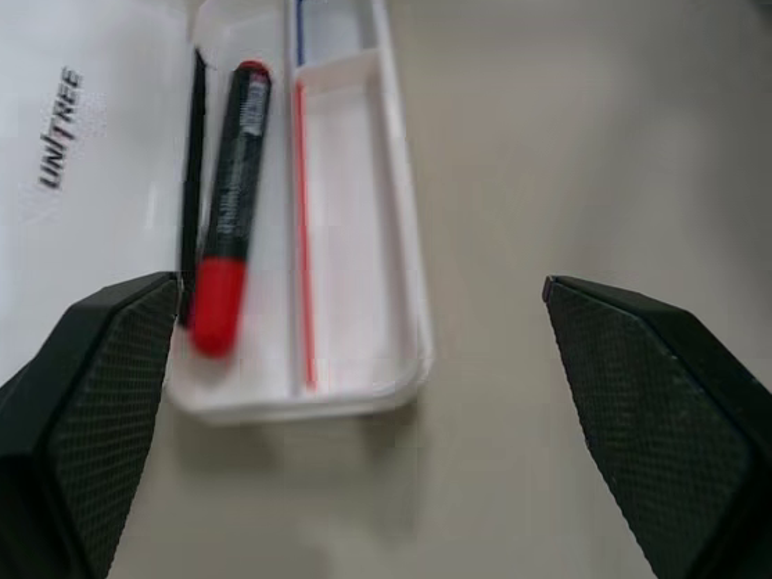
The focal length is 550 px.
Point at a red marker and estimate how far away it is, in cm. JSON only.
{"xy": [226, 223], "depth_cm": 17.3}
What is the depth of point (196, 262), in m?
0.177
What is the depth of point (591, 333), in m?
0.086
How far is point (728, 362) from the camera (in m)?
0.065
